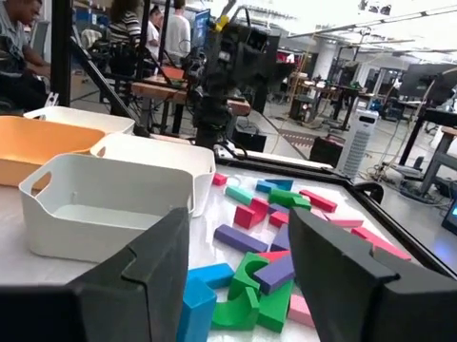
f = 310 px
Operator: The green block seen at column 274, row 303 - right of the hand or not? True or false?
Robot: True.
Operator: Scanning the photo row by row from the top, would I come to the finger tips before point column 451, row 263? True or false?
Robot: True.
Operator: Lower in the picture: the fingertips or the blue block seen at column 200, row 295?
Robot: In the picture, the blue block seen at column 200, row 295 appears lower than the fingertips.
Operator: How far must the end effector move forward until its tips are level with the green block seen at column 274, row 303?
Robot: 0.160 metres along the approach axis.
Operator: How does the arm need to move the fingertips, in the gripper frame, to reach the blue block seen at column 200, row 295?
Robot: About 0.014 metres to the left, 0.134 metres down and 0.111 metres forward.
